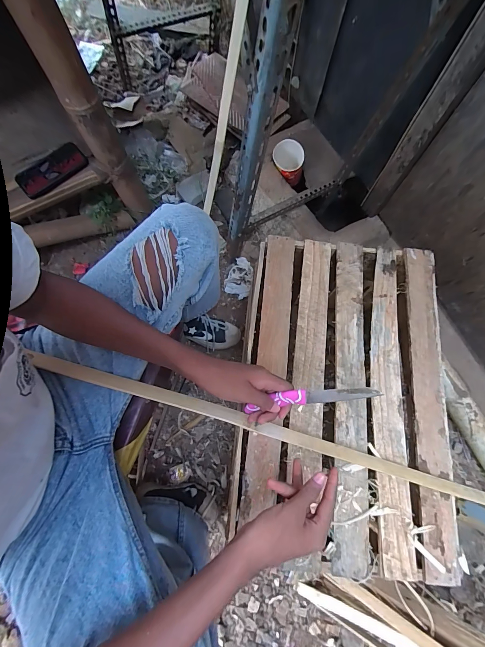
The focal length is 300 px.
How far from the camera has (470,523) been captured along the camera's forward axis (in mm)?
755

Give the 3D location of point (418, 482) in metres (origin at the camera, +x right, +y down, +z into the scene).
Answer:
(0.291, 0.263, 0.505)

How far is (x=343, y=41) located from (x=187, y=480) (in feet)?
3.881

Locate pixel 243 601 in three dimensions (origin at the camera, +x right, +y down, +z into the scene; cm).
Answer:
(0.2, 67.2, 73.8)

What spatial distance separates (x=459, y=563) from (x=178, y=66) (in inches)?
62.87

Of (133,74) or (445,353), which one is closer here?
(445,353)

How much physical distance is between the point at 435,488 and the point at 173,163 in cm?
111.3

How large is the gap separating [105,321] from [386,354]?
1.658 feet

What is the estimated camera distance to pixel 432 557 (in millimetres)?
490

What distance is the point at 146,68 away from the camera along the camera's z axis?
3.684 feet

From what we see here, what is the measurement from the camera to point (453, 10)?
543 mm

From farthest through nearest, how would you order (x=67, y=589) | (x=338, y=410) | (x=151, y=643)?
(x=338, y=410)
(x=67, y=589)
(x=151, y=643)

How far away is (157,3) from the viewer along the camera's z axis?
116.1cm

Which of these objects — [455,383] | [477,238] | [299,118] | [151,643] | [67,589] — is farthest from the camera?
[299,118]

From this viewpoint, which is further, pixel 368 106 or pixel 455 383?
pixel 455 383

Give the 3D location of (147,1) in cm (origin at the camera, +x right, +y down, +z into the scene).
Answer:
(-36.3, -123.0, 116.6)

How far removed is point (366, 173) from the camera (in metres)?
0.936

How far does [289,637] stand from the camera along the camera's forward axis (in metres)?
0.724

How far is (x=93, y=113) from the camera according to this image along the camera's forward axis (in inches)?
24.82

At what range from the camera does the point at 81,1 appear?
1155 millimetres

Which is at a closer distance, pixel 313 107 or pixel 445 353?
pixel 445 353

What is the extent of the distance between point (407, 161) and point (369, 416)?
0.611 meters

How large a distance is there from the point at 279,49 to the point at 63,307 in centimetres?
44.5
